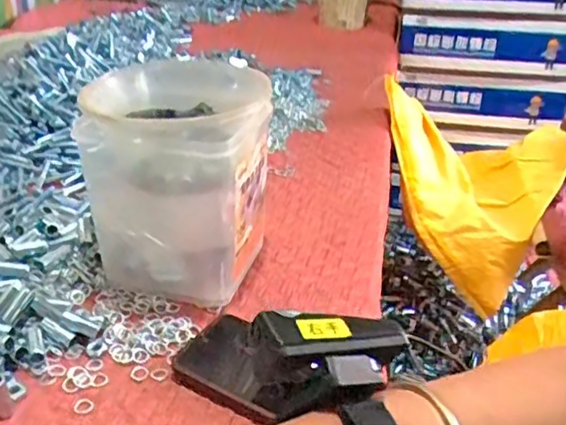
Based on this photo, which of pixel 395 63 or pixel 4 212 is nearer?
pixel 4 212

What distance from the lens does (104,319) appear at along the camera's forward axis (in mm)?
534

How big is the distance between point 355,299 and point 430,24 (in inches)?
42.92

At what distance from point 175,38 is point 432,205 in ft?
2.536

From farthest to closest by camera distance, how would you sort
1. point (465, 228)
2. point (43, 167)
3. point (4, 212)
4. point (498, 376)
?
point (465, 228) > point (43, 167) > point (4, 212) > point (498, 376)

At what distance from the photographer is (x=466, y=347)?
107.2cm

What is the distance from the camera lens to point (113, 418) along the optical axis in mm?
447

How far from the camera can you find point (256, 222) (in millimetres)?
602

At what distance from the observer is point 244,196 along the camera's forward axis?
0.547 metres

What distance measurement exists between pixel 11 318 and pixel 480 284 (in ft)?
2.229

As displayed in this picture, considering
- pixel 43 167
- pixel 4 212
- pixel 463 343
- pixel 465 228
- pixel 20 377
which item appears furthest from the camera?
pixel 463 343

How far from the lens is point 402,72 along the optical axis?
1.409m

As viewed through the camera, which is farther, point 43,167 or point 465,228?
point 465,228

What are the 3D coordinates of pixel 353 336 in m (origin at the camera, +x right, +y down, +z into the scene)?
(0.032, 0.056, 0.272)

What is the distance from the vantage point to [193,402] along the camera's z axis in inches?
18.12

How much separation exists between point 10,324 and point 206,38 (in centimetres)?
102.7

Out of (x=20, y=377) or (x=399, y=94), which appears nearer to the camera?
(x=20, y=377)

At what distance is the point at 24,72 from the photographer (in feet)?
2.917

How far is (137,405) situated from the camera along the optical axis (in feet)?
1.504

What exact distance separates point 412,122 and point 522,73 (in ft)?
1.982

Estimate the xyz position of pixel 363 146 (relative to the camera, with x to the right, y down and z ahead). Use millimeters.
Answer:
(120, -97, 880)

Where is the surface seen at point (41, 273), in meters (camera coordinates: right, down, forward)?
(-0.234, 0.059, 0.574)

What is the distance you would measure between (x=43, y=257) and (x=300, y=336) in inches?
16.23
